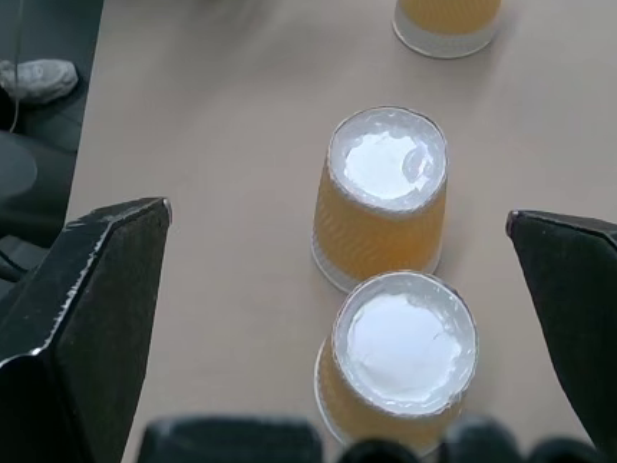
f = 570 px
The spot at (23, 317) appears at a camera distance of 6.1 cm.
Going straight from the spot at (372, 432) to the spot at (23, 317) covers 18.6 cm.
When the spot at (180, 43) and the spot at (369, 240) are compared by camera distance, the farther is the spot at (180, 43).
